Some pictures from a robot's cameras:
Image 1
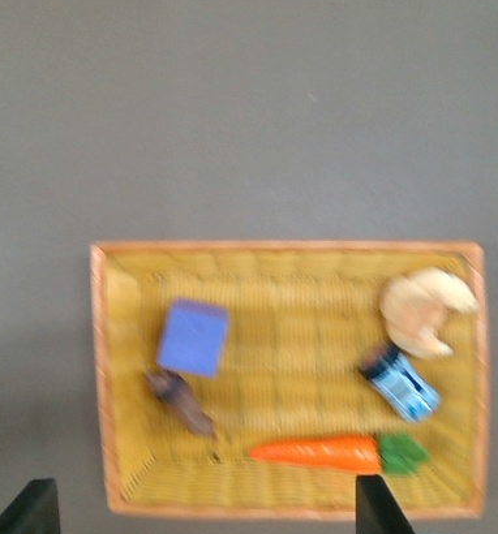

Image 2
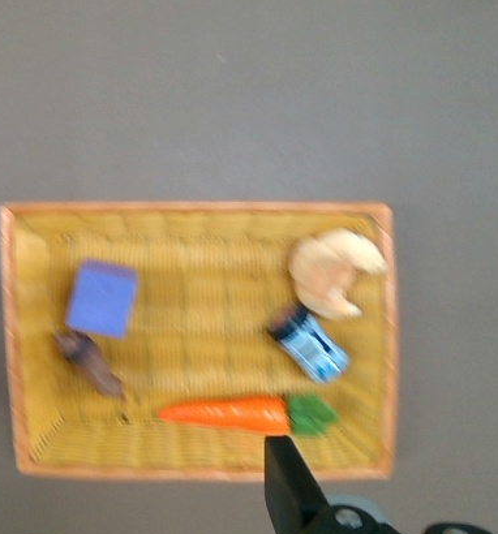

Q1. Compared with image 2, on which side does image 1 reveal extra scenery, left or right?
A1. Left.

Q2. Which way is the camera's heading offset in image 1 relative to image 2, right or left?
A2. Left.

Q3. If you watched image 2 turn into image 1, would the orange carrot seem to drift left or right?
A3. Right.

